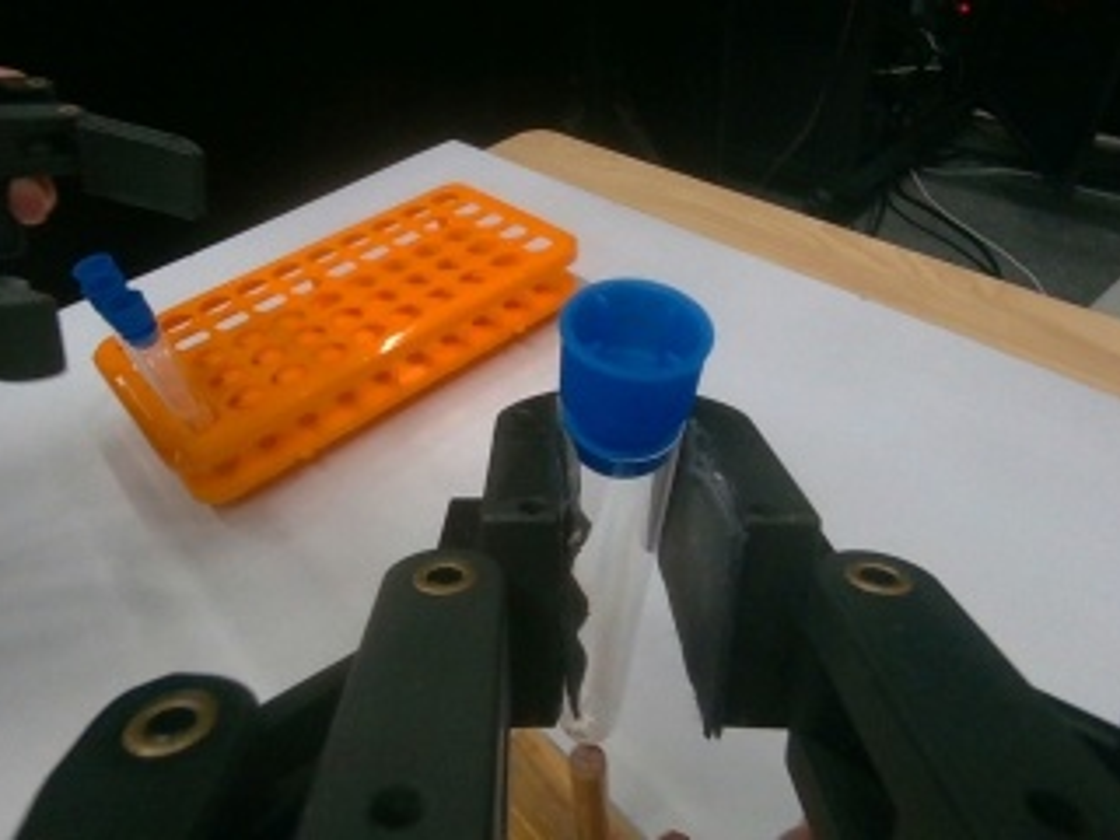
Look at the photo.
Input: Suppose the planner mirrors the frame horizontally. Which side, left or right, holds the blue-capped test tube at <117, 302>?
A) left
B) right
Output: B
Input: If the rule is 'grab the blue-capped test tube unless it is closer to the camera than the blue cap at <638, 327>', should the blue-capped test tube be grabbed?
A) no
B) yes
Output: B
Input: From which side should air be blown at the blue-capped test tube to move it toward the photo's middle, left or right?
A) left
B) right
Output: A
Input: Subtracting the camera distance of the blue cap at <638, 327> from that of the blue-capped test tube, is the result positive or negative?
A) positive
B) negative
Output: A
